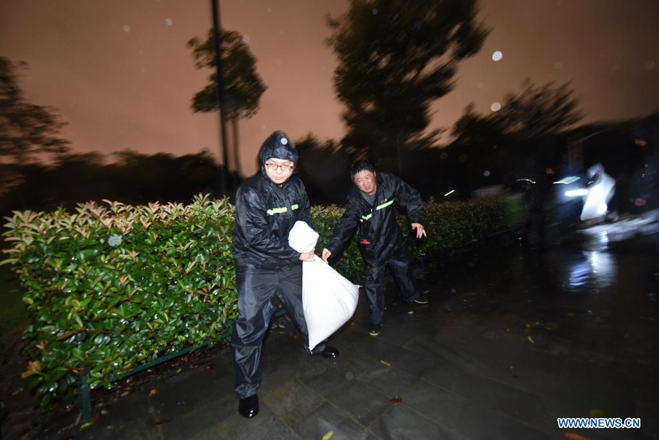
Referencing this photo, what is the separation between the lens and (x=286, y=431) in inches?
80.3

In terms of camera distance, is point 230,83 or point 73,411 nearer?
point 73,411

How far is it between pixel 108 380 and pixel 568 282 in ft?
18.8

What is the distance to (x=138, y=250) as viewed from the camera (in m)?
2.46

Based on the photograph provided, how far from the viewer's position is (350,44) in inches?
384

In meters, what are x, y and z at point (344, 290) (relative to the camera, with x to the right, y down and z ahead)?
(0.13, 0.63, 2.67)

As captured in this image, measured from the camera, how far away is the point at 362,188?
3293 millimetres

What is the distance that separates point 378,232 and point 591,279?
3.61m

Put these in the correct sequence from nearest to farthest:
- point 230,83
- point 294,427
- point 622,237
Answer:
point 294,427
point 622,237
point 230,83

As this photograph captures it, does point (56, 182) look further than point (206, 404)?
Yes

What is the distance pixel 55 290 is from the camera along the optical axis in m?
2.09

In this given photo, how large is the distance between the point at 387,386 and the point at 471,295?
2.47 m

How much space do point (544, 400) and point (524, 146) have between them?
2263 centimetres

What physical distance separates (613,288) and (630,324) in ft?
4.05

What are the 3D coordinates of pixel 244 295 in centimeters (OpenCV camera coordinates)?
(-67, 60, 233)

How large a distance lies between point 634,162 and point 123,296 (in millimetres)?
9690

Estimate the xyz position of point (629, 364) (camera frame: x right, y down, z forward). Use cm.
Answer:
(247, 119, 242)

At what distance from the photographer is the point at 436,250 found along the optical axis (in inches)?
255

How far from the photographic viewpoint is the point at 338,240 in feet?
10.9

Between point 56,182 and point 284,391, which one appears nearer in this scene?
point 284,391

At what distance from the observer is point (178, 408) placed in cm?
234

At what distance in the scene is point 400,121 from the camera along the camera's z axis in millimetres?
9984

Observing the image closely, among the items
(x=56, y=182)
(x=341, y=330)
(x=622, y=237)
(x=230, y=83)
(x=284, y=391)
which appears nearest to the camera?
(x=284, y=391)
